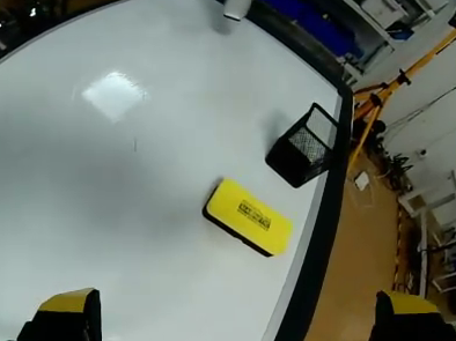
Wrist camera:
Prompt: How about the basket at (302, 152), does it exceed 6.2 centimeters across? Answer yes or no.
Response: yes

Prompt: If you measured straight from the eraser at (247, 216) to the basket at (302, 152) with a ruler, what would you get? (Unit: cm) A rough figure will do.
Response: Roughly 12 centimeters in a straight line.

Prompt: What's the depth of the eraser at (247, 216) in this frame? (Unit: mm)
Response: The eraser at (247, 216) sits about 285 millimeters away.

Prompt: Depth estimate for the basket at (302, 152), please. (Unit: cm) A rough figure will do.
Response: Estimated at 33 centimeters.

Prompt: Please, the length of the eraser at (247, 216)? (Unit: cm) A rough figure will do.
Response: It's about 11 centimeters long.

